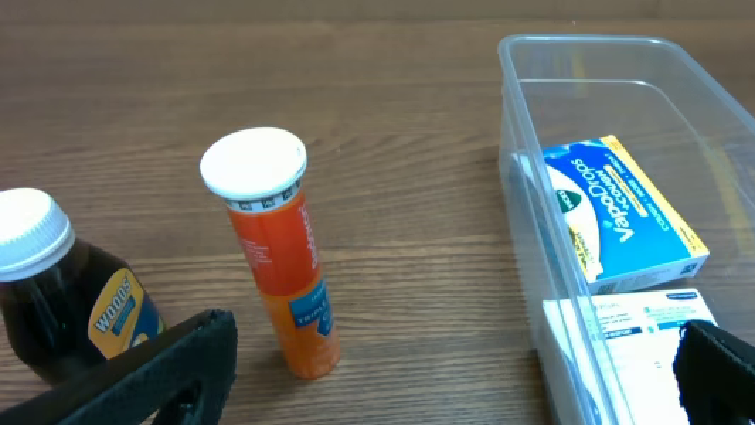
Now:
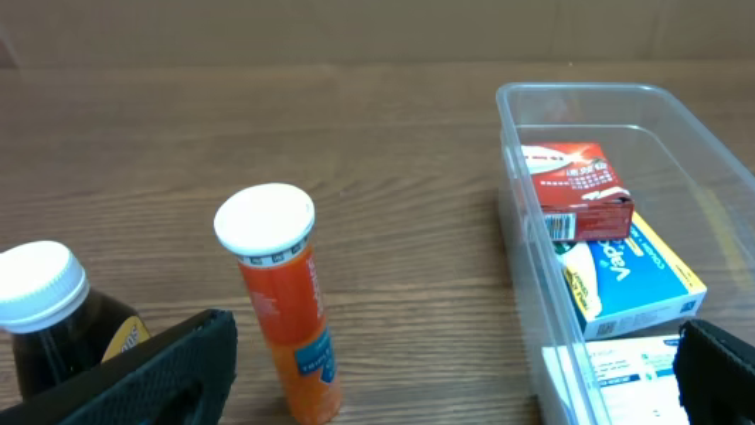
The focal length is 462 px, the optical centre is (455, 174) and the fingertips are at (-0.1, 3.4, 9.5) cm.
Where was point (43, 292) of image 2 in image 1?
[24, 239]
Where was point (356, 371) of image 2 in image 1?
[353, 326]
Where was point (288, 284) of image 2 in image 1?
[280, 231]
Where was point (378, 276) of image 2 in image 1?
[376, 233]
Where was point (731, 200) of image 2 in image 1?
[741, 159]
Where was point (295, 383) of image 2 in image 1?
[291, 335]
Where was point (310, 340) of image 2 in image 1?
[305, 291]
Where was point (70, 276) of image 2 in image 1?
[53, 224]
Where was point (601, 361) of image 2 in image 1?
[603, 315]
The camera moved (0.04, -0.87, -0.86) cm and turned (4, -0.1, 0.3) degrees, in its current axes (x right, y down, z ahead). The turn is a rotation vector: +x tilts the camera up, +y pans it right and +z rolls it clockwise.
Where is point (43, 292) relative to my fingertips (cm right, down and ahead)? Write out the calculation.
Same point in image 1: (24, 239)
Lens distortion: small
Without the rotation = (24, 239) rotated by (-4, 0.1, -0.3) degrees = (21, 274)
Disparity in x = 21 - 43 = -22 px
Pixels from centre = 21 - 455 = -434 px
Depth = (focal length * move right - pixels from centre * move ahead) / disparity = (462 * 0.04 - (-434) * (-0.86)) / (-22) = (18.48 - 373.24) / (-22) = -354.76 / (-22) = 16.1 cm
Right of the camera ~ -14.6 cm
Down from the camera ~ 4.2 cm
From the fingertips = (right, down, depth) - fingertips = (-14.6, 4.2, 16.1) - (-0.1, 3.4, 9.5) = (-14.5, 0.8, 6.6) cm
Between the fingers? no
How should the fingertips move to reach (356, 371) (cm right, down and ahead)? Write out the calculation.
Same point in image 1: (353, 326)
Lens distortion: small
Without the rotation = (353, 326) rotated by (-4, 0.1, -0.3) degrees = (352, 363)
Disparity in y = 363 - 371 = -8 px, too small to triangulate
Estimated depth ~ 26.3 cm
Right of the camera = (x - centre x) * depth / focal length = (356 - 455) * 26.3 / 462 = -5.6 cm
Down from the camera = (y - centre y) * depth / focal length = (371 - 174) * 26.3 / 462 = 11.2 cm
From the fingertips = (right, down, depth) - fingertips = (-5.6, 11.2, 26.3) - (-0.1, 3.4, 9.5) = (-5.5, 7.8, 16.8) cm
Between the fingers? no
